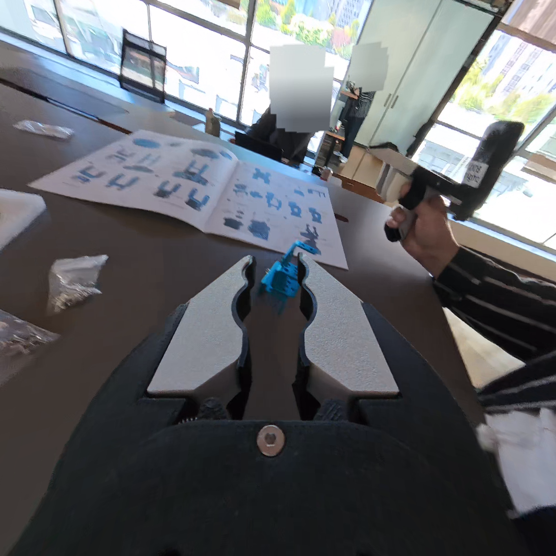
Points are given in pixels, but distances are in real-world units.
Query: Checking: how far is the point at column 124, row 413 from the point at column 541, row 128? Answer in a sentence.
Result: The direct distance between the point at column 124, row 413 and the point at column 541, row 128 works out to 4.172 meters.
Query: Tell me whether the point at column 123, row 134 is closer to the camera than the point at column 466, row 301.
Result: nope
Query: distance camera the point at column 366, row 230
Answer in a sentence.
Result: The photo places the point at column 366, row 230 at a depth of 0.450 meters.
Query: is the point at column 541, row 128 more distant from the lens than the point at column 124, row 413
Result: yep
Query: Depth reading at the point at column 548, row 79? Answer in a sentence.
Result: The camera's distance to the point at column 548, row 79 comes out to 2.318 meters.
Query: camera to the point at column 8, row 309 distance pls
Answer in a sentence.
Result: From the lens, the point at column 8, row 309 is about 0.178 meters away.
